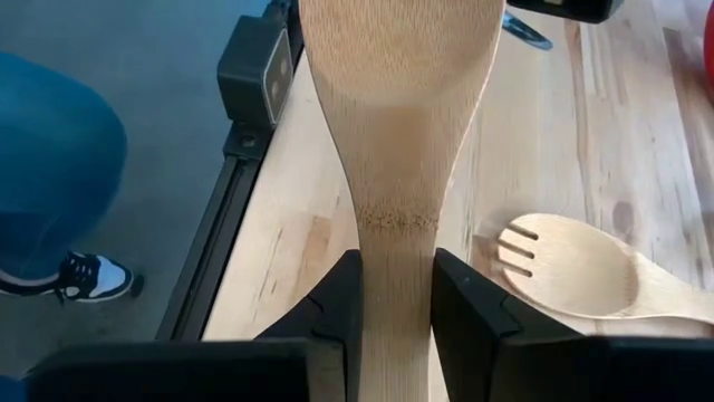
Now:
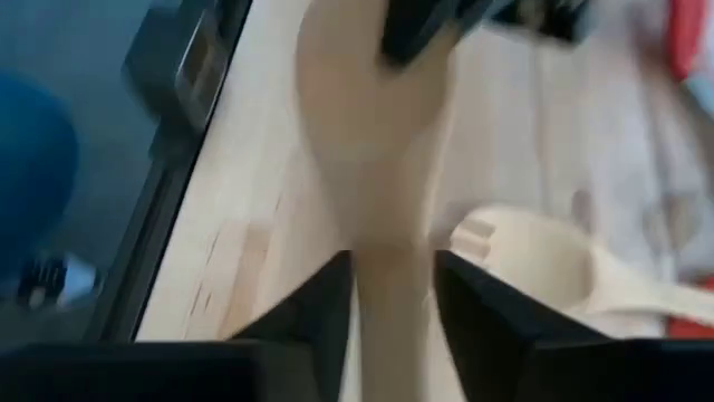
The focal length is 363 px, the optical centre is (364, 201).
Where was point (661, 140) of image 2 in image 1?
[702, 157]
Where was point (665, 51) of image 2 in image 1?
[706, 72]
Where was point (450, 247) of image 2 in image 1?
[497, 248]
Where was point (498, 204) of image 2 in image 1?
[542, 211]
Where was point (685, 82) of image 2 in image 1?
out of view
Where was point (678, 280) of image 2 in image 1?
out of view
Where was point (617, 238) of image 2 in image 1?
[659, 249]
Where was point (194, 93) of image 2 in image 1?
[272, 93]
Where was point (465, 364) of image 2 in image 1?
on the gripper
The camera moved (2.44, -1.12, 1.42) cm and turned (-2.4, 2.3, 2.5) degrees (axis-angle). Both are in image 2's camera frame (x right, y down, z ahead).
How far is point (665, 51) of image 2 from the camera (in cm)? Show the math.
Match in image 1: (706, 72)
Lens distortion: small
Corrected for the turn = (706, 72) rotated by (2.4, -2.3, -2.5) degrees = (679, 45)
Shift in x = 679 − 665 = 14 px
Pixels from centre = 679 − 364 = 315 px
Depth = (focal length × move right − pixels from centre × move ahead) / shift = (363 × 2.44 − 315 × 1.42) / 14 = (885.72 − 447.3) / 14 = 438.42 / 14 = 31.3 cm
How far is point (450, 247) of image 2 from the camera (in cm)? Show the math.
Match in image 1: (497, 248)
Lens distortion: small
Corrected for the turn = (497, 248) rotated by (2.4, -2.3, -2.5) degrees = (482, 227)
Shift in x = 482 − 450 = 32 px
Pixels from centre = 482 − 364 = 118 px
Depth = (focal length × move right − pixels from centre × move ahead) / shift = (363 × 2.44 − 118 × 1.42) / 32 = (885.72 − 167.56) / 32 = 718.16 / 32 = 22.4 cm
